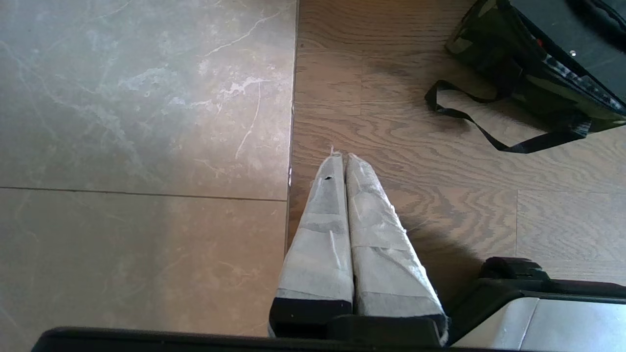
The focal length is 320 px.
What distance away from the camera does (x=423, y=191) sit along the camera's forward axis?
2.000 ft

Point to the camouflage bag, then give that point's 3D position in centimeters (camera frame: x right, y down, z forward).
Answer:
[518, 77], at (34.1, -16.9, 51.8)

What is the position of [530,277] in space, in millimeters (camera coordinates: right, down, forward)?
(332, 149, 474)

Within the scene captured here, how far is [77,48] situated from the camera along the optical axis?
2.033 ft

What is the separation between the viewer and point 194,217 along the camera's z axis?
0.595 meters

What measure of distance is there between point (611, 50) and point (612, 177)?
27.7cm

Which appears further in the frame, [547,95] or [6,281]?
[6,281]

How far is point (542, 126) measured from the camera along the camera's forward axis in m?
0.606

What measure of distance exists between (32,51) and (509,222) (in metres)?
1.001

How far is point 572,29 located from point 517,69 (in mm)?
83

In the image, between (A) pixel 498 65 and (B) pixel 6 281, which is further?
(B) pixel 6 281

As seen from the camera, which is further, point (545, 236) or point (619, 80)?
point (545, 236)

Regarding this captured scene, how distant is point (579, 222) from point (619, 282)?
13.7 centimetres

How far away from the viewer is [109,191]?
23.70 inches

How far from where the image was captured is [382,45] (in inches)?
24.52

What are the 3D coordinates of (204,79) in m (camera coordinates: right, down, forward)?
(-0.212, -0.195, 0.616)

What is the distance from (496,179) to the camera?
24.04 inches

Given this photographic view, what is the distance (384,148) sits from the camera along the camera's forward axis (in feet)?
2.014
